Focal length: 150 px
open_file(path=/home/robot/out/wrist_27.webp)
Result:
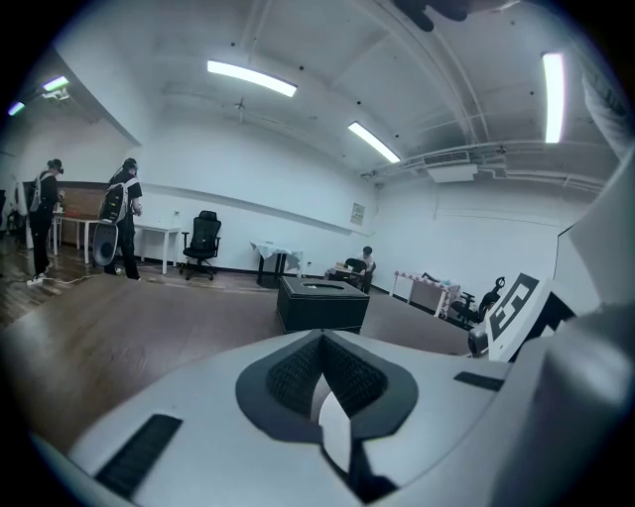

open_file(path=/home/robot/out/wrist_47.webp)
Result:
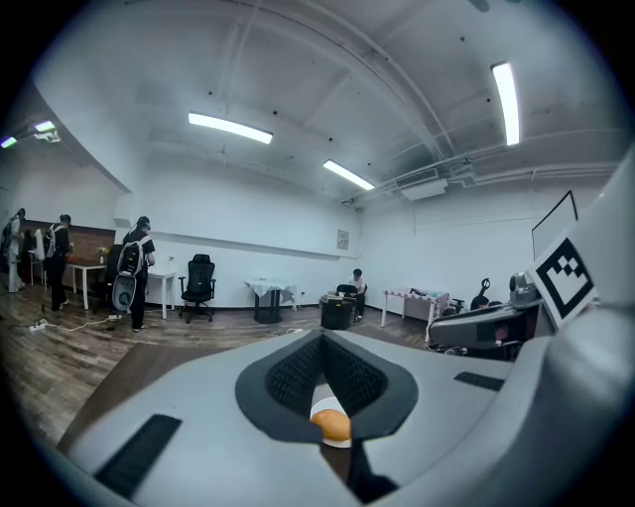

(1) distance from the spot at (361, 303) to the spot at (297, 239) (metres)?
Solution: 2.30
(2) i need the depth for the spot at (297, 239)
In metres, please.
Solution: 3.92
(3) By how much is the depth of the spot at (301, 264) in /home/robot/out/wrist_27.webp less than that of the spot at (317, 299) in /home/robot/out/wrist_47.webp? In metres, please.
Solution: 1.44
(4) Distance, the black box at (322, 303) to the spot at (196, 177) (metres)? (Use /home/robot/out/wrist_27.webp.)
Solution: 3.58
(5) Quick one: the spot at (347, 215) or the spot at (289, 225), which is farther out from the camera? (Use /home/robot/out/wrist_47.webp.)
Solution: spot at (347, 215)
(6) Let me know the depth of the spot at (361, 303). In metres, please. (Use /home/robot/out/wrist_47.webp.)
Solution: 3.53
